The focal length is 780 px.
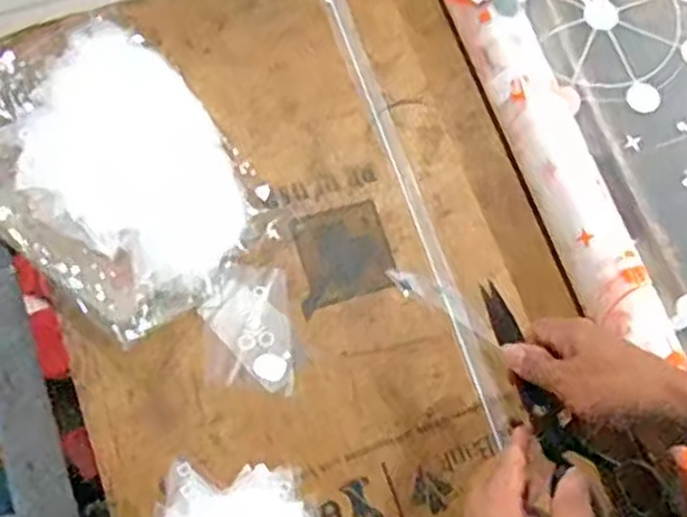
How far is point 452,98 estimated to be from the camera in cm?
72.0

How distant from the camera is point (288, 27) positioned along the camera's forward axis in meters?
0.73

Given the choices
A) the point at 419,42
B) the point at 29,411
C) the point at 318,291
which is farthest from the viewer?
the point at 419,42

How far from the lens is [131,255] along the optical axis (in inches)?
24.25

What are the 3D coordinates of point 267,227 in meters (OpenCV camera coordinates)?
(-0.061, -0.025, 0.655)

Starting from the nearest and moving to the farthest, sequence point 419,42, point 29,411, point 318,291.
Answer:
1. point 29,411
2. point 318,291
3. point 419,42

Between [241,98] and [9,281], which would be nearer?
[9,281]

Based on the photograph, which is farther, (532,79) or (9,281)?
(532,79)

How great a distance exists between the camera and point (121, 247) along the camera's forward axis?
61.8 centimetres

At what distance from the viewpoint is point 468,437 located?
618mm

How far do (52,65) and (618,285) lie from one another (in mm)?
495

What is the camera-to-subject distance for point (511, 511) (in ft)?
1.52

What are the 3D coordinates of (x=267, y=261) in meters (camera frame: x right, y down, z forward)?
(-0.061, 0.003, 0.652)

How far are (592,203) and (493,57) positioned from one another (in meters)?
0.16

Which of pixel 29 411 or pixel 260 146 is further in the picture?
pixel 260 146

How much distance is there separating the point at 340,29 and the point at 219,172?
7.38 inches

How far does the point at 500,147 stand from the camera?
70.3cm

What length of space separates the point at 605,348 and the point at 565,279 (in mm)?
163

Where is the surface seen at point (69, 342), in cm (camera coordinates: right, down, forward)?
(-20.4, 6.3, 61.3)

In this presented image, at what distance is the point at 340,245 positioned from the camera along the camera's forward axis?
0.66 metres

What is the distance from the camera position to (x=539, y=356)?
0.54m

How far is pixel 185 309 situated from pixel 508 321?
0.24 meters

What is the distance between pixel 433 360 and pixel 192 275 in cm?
20.2
